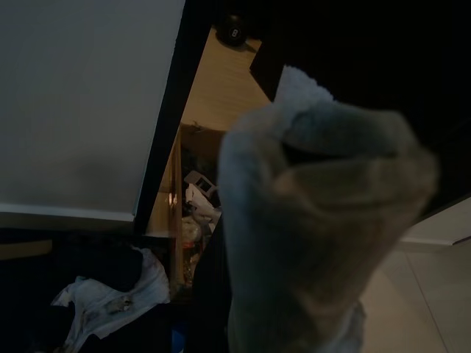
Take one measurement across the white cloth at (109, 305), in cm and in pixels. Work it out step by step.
Physical size ≈ 11.1 cm
Opposite edges: (96, 280), (121, 327)
Size in pixels = sqrt((121 - 96)^2 + (327 - 280)^2) = 53 px
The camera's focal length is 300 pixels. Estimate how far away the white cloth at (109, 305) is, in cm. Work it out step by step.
Distance = focal length * physical size / size in pixels = 300 * 11.1 / 53 = 62.8 cm
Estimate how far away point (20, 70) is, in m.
0.35
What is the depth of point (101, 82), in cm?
37.5
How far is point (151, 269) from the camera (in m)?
0.68
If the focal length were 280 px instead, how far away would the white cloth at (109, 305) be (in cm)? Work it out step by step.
Distance = focal length * physical size / size in pixels = 280 * 11.1 / 53 = 58.6 cm
